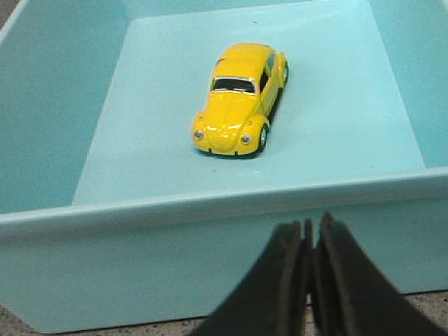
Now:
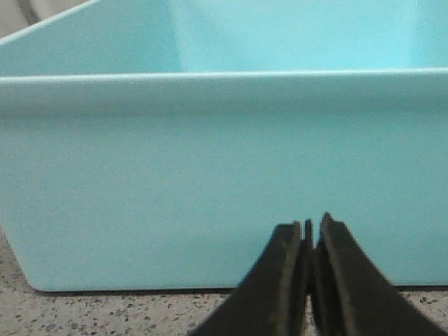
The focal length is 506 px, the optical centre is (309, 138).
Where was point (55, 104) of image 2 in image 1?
[21, 235]
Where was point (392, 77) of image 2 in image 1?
[339, 187]
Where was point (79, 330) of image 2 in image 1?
out of view
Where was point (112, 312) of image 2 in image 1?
out of view
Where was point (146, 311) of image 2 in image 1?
out of view
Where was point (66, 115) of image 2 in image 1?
[34, 240]
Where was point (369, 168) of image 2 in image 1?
hidden
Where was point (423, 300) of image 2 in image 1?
hidden
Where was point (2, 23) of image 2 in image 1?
out of view
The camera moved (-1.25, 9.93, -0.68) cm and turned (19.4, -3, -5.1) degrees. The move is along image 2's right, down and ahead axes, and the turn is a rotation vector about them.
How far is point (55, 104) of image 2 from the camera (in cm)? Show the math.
Match in image 1: (21, 235)
Lens distortion: small
With the camera's turn undone = (21, 235) rotated by (-19.4, 3, 5.1) degrees = (6, 397)
Parallax in y = 397 − 104 = 293 px
Pixels from centre = 397 − 138 = 259 px
Depth = (focal length × move down − pixels from centre × move ahead) ÷ parallax = (506 × 9.93 − 259 × (-0.68)) ÷ 293 = (5024.58 − (-176.12)) ÷ 293 = 5200.7 ÷ 293 = 17.7 cm
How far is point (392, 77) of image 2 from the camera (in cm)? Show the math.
Match in image 1: (339, 187)
Lens distortion: small
With the camera's turn undone = (339, 187) rotated by (-19.4, 3, 5.1) degrees = (357, 378)
Parallax in y = 378 − 77 = 301 px
Pixels from centre = 378 − 138 = 240 px
Depth = (focal length × move down − pixels from centre × move ahead) ÷ parallax = (506 × 9.93 − 240 × (-0.68)) ÷ 301 = (5024.58 − (-163.2)) ÷ 301 = 5187.78 ÷ 301 = 17.2 cm
